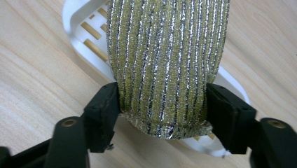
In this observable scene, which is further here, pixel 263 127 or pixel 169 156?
pixel 169 156

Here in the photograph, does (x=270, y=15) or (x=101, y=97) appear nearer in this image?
(x=101, y=97)

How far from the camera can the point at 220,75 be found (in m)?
0.123

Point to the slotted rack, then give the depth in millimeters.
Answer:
(87, 34), 116 millimeters

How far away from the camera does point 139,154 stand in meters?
0.121

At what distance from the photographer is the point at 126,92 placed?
0.082 metres

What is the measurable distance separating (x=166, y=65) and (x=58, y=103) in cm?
8.9

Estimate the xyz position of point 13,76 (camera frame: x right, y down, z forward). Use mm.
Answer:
(-99, -6, 111)

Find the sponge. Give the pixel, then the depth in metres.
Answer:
[168,63], 0.075 metres

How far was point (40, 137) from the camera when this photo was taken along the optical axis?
10.8cm

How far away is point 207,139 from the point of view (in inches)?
4.69

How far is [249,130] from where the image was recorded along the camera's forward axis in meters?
0.066

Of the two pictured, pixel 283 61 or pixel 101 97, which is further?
pixel 283 61

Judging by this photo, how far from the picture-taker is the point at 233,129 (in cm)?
6.7

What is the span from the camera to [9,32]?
0.116 metres

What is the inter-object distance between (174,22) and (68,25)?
0.072 m

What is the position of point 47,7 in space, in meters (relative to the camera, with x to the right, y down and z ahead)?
(-0.083, -0.063, 0.125)

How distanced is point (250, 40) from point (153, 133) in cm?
16.1

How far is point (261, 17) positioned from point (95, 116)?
0.215 meters
